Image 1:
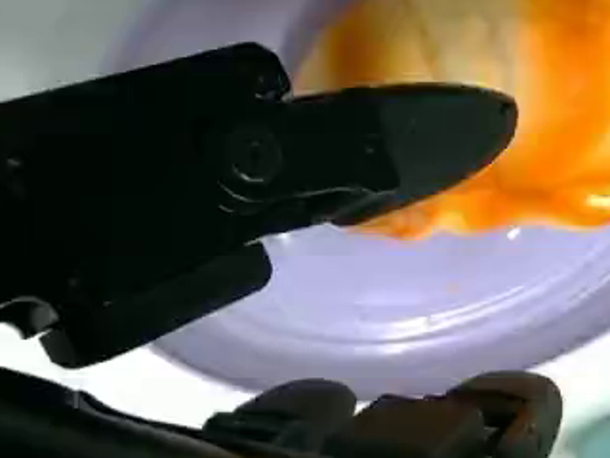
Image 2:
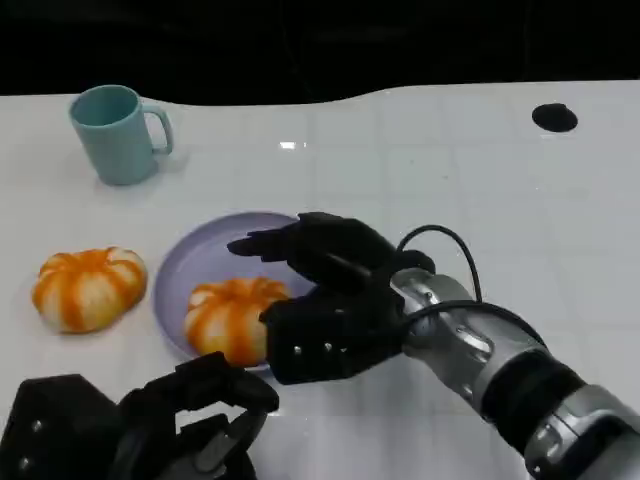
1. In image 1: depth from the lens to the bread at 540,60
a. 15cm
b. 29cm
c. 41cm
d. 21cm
a. 15cm
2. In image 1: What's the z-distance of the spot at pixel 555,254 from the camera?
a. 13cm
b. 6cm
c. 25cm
c. 25cm
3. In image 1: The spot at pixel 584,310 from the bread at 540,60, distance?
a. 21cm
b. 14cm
b. 14cm
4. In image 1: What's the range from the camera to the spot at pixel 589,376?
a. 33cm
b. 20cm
a. 33cm
